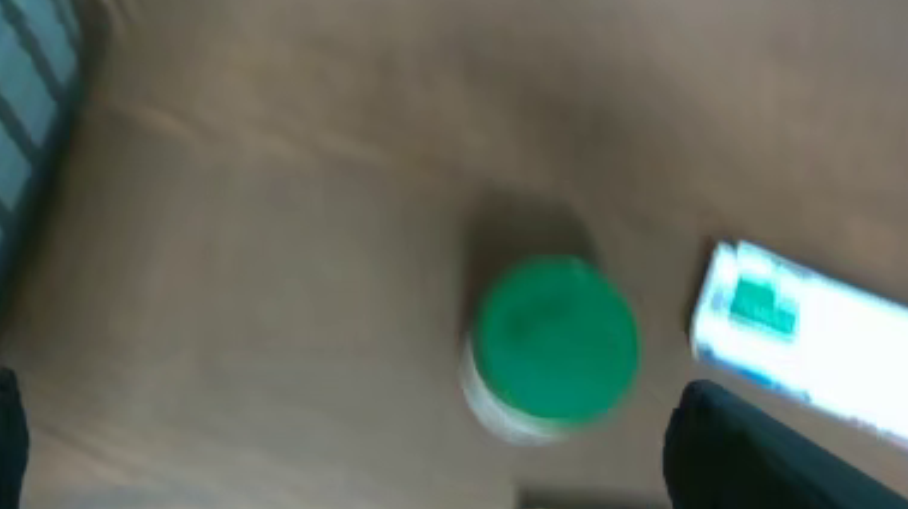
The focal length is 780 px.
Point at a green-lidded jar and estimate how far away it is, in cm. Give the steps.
Location: (548, 356)
Endpoints: (488, 295), (605, 412)
Size in the image = sqrt((605 - 488)**2 + (412 - 295)**2) = 165 px
Real size ~ 6.4 cm
Distance = focal length * real size / size in the image = 780 * 6.4 / 165 = 30.3 cm
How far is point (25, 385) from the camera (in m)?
0.396
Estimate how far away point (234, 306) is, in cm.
41.0
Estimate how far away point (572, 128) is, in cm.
44.6
